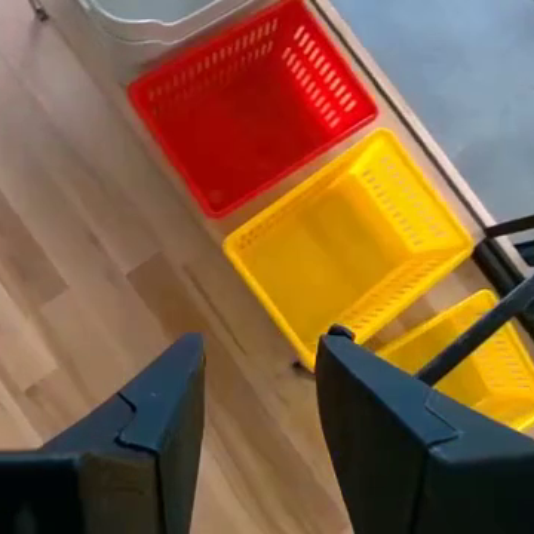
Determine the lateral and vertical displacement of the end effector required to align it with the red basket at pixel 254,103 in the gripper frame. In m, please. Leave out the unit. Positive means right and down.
0.019, -0.044

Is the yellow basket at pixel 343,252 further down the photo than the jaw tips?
no

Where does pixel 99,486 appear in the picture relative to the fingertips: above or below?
below

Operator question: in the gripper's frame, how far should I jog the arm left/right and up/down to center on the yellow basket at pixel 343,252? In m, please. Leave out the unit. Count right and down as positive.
0.091, 0.072

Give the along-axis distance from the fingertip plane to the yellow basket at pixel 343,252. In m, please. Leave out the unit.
0.284

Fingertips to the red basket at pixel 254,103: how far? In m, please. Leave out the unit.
0.346

